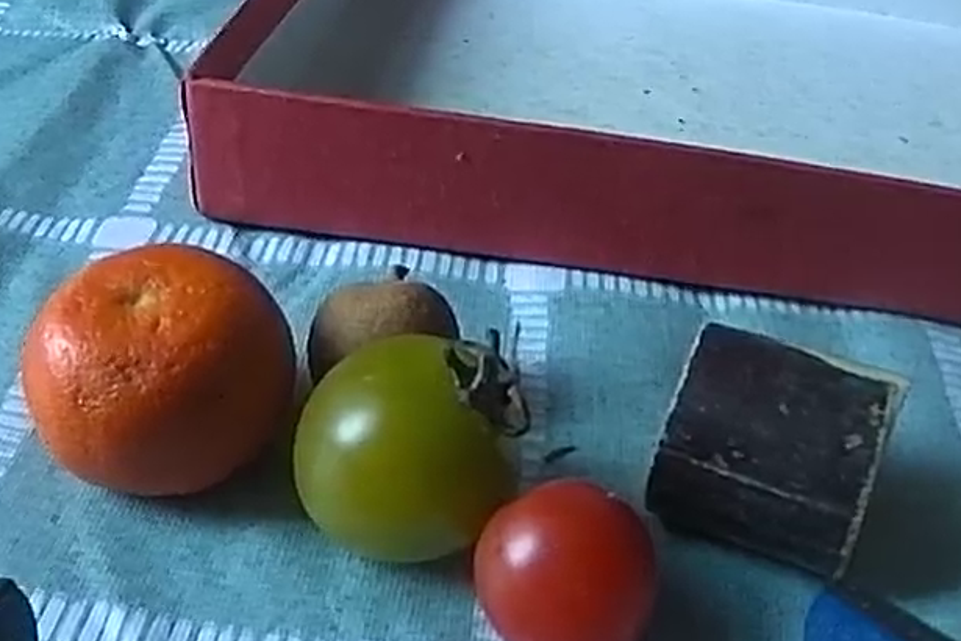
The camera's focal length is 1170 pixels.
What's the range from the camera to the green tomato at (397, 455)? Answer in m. 0.161
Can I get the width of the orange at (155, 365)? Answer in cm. 4.4
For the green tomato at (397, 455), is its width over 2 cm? yep
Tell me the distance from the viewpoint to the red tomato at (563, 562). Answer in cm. 15.2
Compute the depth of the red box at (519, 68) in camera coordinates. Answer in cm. 31.9
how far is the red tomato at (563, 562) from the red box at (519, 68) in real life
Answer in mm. 195
